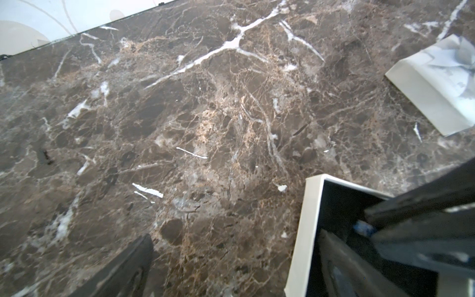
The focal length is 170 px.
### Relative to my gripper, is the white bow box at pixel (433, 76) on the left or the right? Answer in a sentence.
Compared with the jaws, the white bow box at pixel (433, 76) is off to the right.

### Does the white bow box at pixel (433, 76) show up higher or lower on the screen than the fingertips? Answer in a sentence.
The white bow box at pixel (433, 76) is higher in the image.

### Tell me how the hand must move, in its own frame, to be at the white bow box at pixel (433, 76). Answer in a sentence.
The gripper should go 0.173 meters to the right, 0.074 meters up and 0.093 meters forward.

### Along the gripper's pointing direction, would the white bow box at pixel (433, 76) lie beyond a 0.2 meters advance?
nope

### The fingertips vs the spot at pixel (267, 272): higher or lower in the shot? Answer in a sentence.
In the shot, the fingertips appear higher than the spot at pixel (267, 272).

